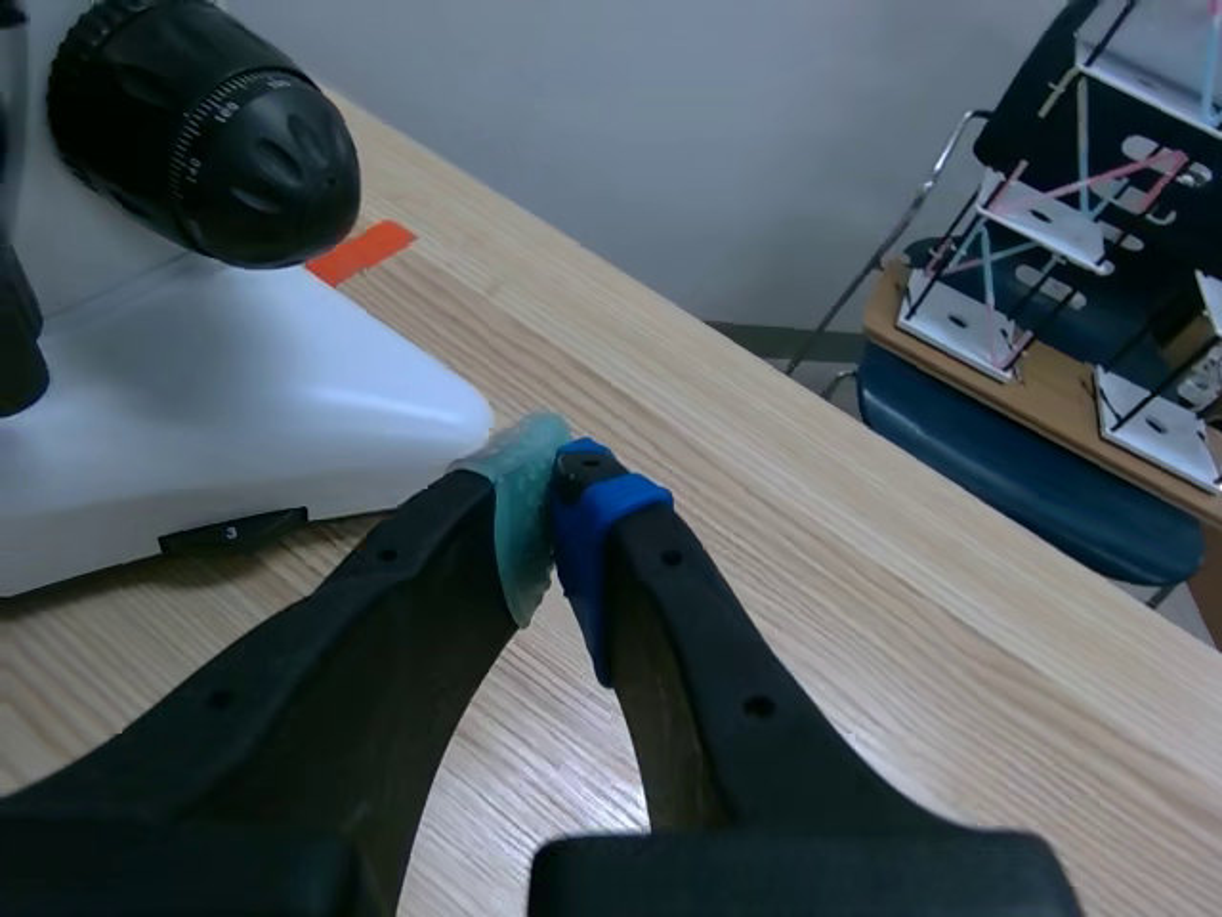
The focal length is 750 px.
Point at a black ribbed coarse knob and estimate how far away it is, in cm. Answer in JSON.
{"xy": [144, 106], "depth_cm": 16.0}
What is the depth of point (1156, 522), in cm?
99.1
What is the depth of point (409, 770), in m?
0.089
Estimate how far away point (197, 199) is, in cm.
16.6
